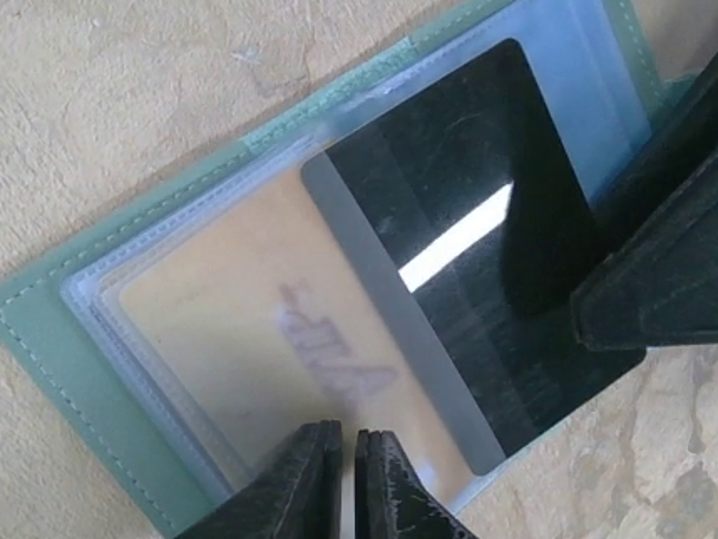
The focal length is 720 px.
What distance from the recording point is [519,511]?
18.9 centimetres

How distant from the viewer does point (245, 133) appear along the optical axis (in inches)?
6.00

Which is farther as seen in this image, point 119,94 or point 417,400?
point 417,400

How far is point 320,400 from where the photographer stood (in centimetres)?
16.2

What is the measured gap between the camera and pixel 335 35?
6.20 inches

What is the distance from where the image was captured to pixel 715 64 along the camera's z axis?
0.508 feet

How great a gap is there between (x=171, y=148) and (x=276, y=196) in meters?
0.023

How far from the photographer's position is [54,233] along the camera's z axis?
0.141 m

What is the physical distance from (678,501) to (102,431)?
0.548ft

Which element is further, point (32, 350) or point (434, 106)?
point (434, 106)

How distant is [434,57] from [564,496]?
0.121 meters

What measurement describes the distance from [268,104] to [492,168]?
52 millimetres

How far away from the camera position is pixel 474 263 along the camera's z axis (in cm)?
16.7

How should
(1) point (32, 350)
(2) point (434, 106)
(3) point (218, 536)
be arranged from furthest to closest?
(2) point (434, 106) > (1) point (32, 350) > (3) point (218, 536)

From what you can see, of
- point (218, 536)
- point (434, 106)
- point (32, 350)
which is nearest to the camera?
point (218, 536)

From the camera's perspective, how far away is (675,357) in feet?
0.670

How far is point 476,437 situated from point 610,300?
0.050 meters

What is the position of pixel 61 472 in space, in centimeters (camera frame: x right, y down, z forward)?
(-6.0, 4.1, 14.5)

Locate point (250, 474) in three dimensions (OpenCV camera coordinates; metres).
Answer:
(-0.016, 0.031, 0.108)

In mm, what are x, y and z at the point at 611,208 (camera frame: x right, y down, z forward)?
(60, -14, 171)

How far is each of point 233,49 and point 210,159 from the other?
0.023 m

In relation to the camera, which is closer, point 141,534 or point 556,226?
point 141,534

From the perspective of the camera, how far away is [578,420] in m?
0.193
